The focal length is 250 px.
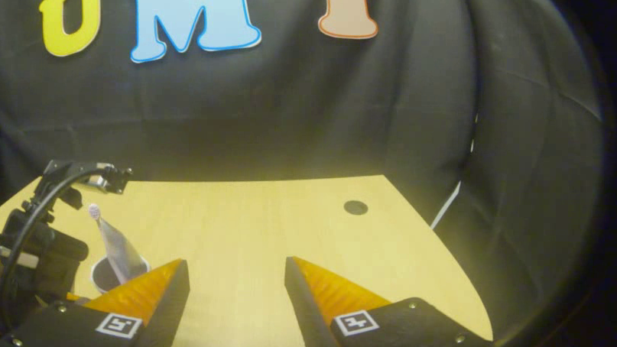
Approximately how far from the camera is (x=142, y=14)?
1.351 feet

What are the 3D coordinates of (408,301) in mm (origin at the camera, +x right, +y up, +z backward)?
(50, -63, -89)

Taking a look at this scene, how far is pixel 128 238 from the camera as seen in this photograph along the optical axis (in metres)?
0.38

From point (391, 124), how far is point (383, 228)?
30.4 centimetres

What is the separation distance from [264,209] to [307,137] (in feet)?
0.75

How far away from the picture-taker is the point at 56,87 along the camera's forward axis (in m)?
0.43

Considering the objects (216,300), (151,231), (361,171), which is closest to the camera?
(216,300)

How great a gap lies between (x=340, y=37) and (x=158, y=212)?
62.1cm

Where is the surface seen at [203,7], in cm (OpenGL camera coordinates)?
(-21.5, 45.0, -41.6)

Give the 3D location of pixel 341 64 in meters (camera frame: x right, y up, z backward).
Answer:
(0.092, 0.281, -0.521)

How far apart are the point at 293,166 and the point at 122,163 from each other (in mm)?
531

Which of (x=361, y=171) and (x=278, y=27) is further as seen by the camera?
(x=361, y=171)

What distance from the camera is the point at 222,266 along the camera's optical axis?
37.3 cm

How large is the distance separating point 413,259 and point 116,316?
0.46m

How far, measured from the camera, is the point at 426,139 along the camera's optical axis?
2.097 ft

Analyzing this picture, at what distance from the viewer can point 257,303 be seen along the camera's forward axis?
1.042 ft

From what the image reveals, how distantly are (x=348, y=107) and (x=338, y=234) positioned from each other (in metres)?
0.34

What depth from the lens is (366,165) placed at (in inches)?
26.80

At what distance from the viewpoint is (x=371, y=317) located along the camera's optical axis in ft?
0.27

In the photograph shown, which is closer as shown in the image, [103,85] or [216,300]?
[216,300]

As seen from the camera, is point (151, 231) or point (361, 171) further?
point (361, 171)

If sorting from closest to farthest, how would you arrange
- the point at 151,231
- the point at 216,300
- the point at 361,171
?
the point at 216,300 → the point at 151,231 → the point at 361,171

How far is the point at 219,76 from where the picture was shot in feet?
1.67
